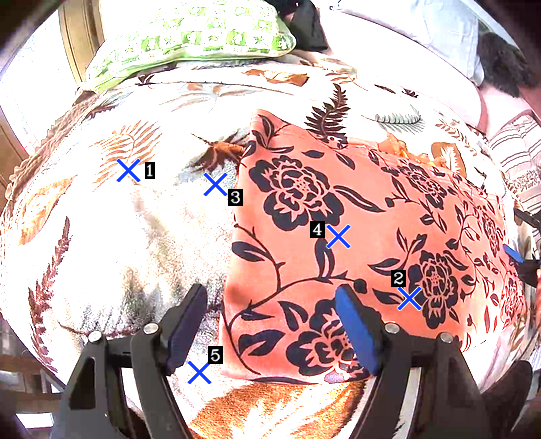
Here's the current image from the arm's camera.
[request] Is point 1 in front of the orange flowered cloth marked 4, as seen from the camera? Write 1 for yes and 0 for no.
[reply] 0
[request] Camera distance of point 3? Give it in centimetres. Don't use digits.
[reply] nineteen centimetres
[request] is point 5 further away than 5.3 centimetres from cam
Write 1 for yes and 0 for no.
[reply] 1
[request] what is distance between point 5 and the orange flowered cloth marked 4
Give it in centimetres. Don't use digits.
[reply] fourteen centimetres
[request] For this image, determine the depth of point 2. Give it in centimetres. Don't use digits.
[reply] thirteen centimetres
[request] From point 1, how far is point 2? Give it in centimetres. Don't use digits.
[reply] twenty-nine centimetres
